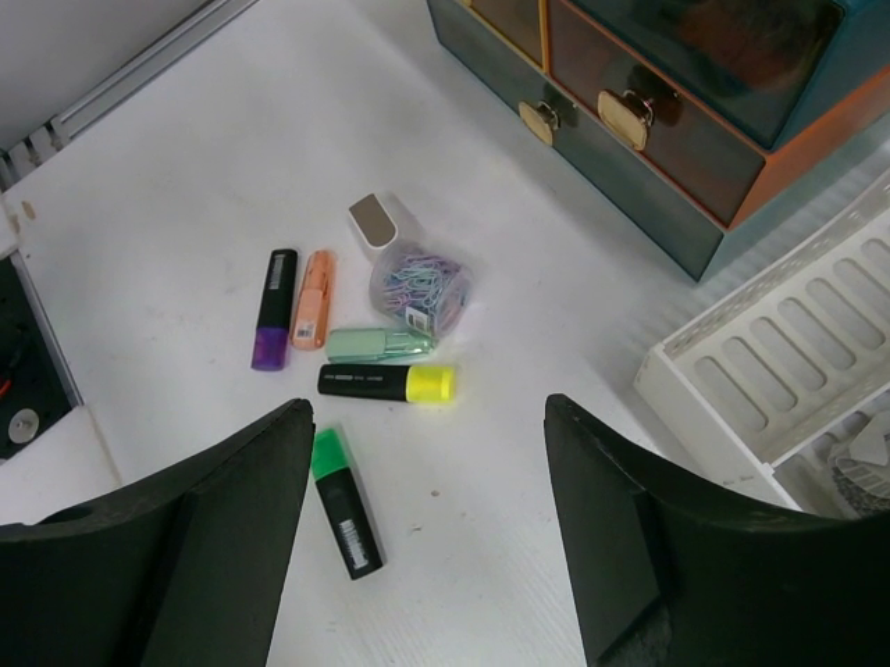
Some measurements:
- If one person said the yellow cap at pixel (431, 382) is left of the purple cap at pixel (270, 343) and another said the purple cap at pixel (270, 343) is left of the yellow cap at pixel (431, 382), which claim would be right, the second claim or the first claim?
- The second claim.
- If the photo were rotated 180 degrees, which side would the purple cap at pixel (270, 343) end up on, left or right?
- Right.
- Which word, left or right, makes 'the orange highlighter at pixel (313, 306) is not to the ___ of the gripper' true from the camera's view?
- Right.
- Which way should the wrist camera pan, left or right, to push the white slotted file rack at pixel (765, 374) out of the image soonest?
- Left.
